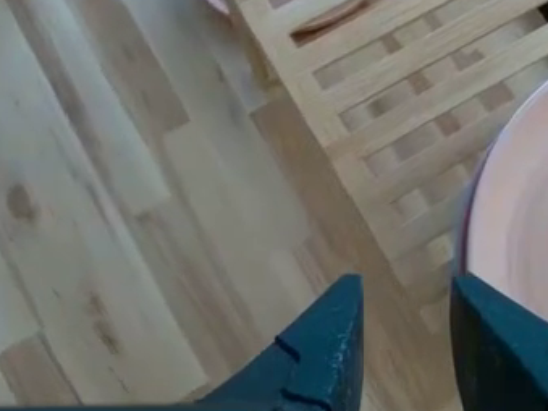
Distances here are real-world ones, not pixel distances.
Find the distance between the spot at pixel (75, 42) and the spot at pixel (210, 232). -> I get 208 mm.
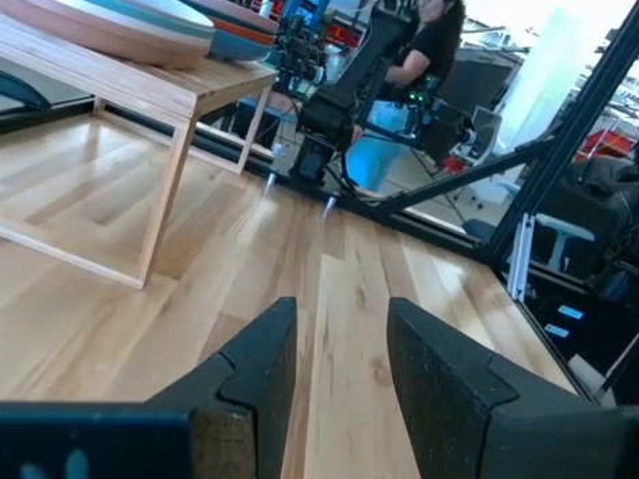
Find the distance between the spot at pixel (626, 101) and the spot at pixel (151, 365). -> I get 4619 mm.
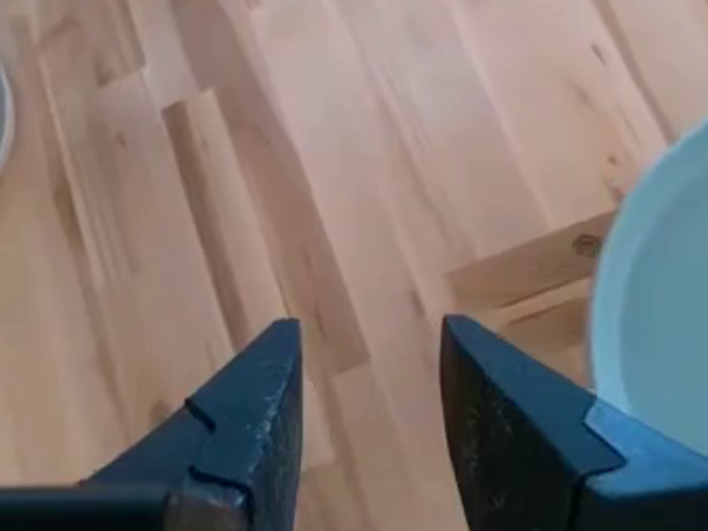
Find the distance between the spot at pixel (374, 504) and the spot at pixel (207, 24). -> I get 365 mm.
